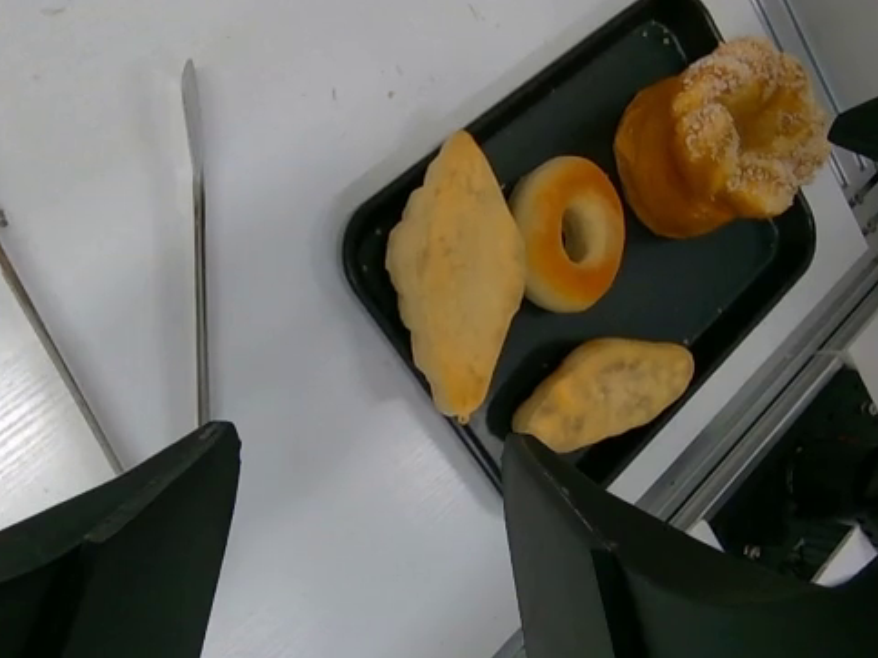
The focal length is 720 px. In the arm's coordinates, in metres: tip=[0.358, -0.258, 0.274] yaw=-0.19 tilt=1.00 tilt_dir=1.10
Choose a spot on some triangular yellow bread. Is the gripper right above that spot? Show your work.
Triangular yellow bread: at (457, 246)
Going straight down, the gripper lands at: (194, 418)
Error right in the picture ≈ 0.131 m
Error up in the picture ≈ 0.097 m
Picture right, in the arm's axes = (cos(yaw), sin(yaw)) = (cos(-0.19), sin(-0.19)) = (0.982, -0.189)
Picture up, in the arm's axes = (-sin(yaw), cos(yaw)) = (0.189, 0.982)
Move = error right × picture right + error up × picture up = 0.131 × (0.982, -0.189) + 0.097 × (0.189, 0.982) = (0.147, 0.070) m
New position = tip + move = (0.358, -0.258) + (0.147, 0.070) = (0.505, -0.188) m
Length of the move = √(0.147² + 0.070²) = 0.163 m
Lined up (within 0.02 m)? 0.163 ≥ 0.02, so no
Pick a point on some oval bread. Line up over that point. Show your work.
Oval bread: at (615, 384)
Going straight down, the gripper lands at: (194, 418)
Error right in the picture ≈ 0.252 m
Error up in the picture ≈ 0.023 m
Picture right, in the arm's axes = (cos(yaw), sin(yaw)) = (cos(-0.19), sin(-0.19)) = (0.982, -0.189)
Picture up, in the arm's axes = (-sin(yaw), cos(yaw)) = (0.189, 0.982)
Move = error right × picture right + error up × picture up = 0.252 × (0.982, -0.189) + 0.023 × (0.189, 0.982) = (0.252, -0.025) m
New position = tip + move = (0.358, -0.258) + (0.252, -0.025) = (0.610, -0.283) m
Length of the move = √(0.252² + (-0.025)²) = 0.253 m
Lined up before moving (within 0.02 m)? 0.253 ≥ 0.02, so no
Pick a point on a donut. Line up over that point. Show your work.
Donut: at (566, 206)
Going straight down, the gripper lands at: (194, 418)
Error right in the picture ≈ 0.215 m
Error up in the picture ≈ 0.133 m
Picture right, in the arm's axes = (cos(yaw), sin(yaw)) = (cos(-0.19), sin(-0.19)) = (0.982, -0.189)
Picture up, in the arm's axes = (-sin(yaw), cos(yaw)) = (0.189, 0.982)
Move = error right × picture right + error up × picture up = 0.215 × (0.982, -0.189) + 0.133 × (0.189, 0.982) = (0.236, 0.090) m
New position = tip + move = (0.358, -0.258) + (0.236, 0.090) = (0.594, -0.168) m
Length of the move = √(0.236² + 0.090²) = 0.253 m
Lined up before moving (within 0.02 m)? 0.253 ≥ 0.02, so no
